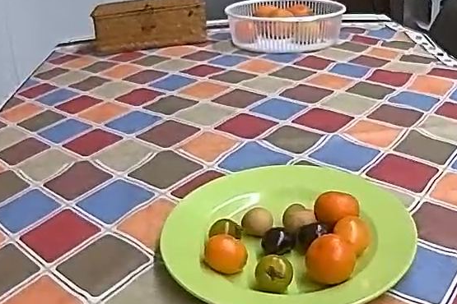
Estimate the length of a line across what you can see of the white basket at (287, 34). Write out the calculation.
True span ~ 23.6 cm
Edge pixels: (228, 26), (341, 23)
Span in the image = sqrt((341 - 228)**2 + (26 - 23)**2) = 113 px
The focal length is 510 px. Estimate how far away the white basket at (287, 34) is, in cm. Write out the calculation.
Depth = focal length * true span / span in the image = 510 * 23.6 / 113 = 106.5 cm
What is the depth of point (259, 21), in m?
0.947
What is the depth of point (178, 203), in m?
0.509
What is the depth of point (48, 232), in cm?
46.5
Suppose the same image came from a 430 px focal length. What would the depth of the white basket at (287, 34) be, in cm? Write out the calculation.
Depth = focal length * true span / span in the image = 430 * 23.6 / 113 = 89.8 cm
